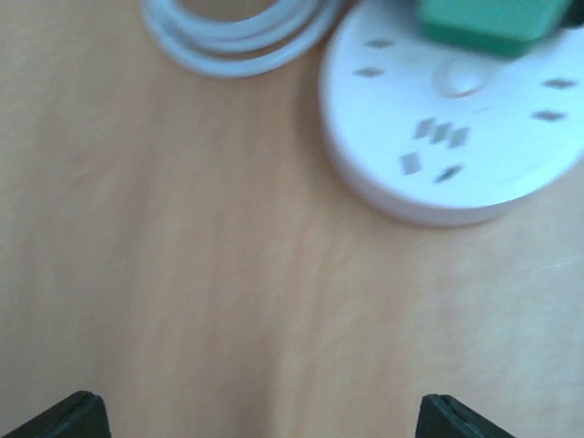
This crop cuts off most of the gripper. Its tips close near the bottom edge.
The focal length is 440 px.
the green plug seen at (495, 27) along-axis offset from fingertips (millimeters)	91
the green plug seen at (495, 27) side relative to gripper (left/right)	right
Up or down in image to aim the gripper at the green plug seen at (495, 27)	up
